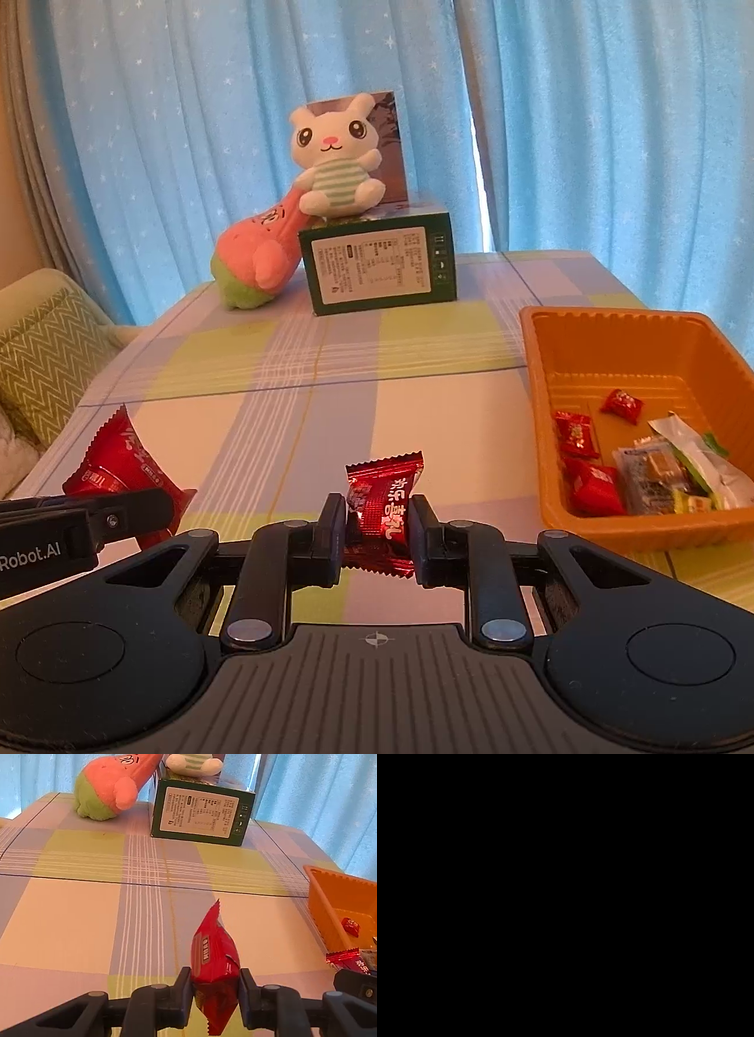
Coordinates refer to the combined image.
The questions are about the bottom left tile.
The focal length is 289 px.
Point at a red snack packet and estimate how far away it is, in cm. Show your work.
Location: (214, 965)
Edge pixels: (191, 968), (240, 966)
Size in pixels = sqrt((240 - 191)**2 + (968 - 966)**2) = 49 px
Actual size ~ 2.3 cm
Distance from the camera = focal length * actual size / size in pixels = 289 * 2.3 / 49 = 13.6 cm
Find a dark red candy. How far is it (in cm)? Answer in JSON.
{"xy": [349, 959], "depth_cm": 21.2}
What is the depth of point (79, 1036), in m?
0.064
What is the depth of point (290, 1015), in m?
0.080
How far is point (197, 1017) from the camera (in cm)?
27.8
